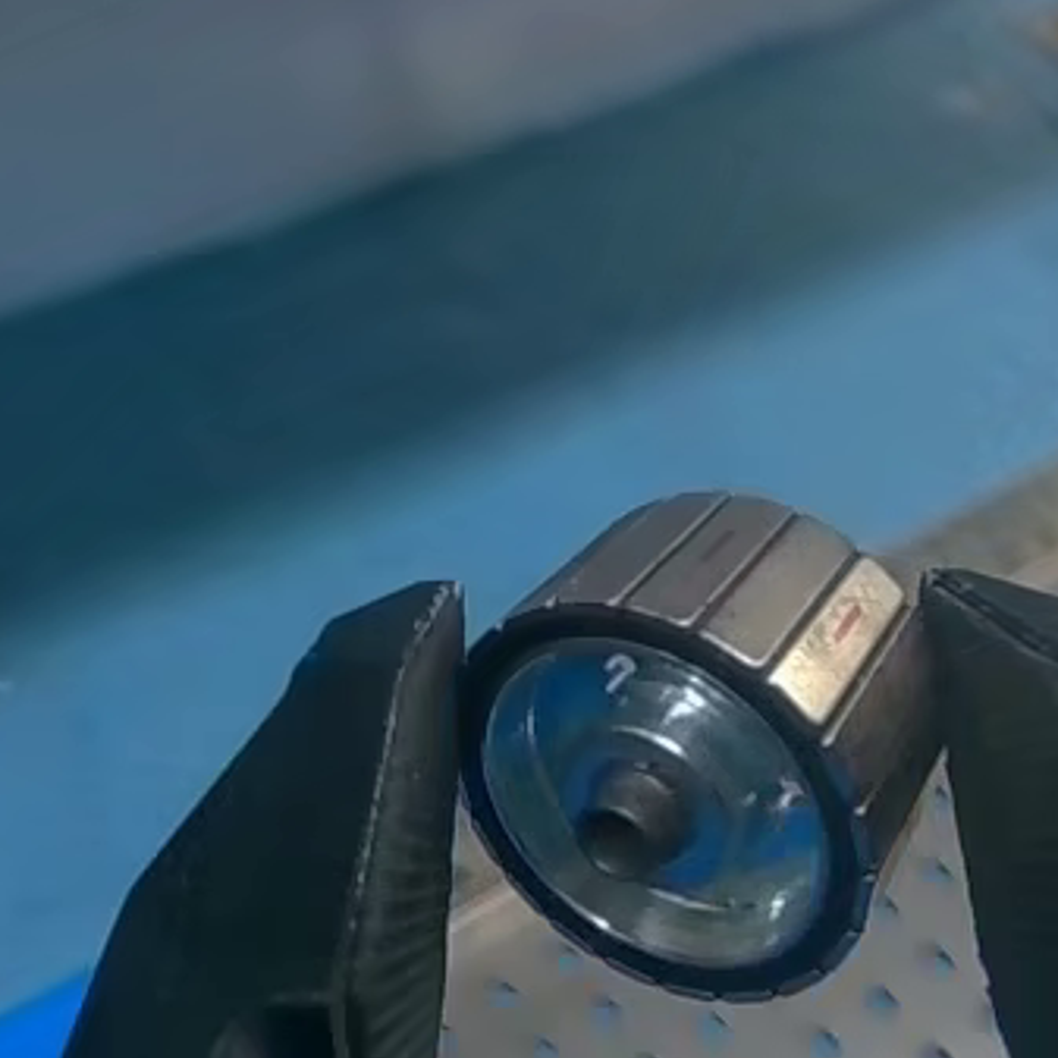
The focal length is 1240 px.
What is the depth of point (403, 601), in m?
0.095
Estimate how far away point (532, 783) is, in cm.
10.3
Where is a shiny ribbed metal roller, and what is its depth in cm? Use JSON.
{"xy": [701, 733], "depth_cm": 9.5}
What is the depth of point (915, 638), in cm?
10.2
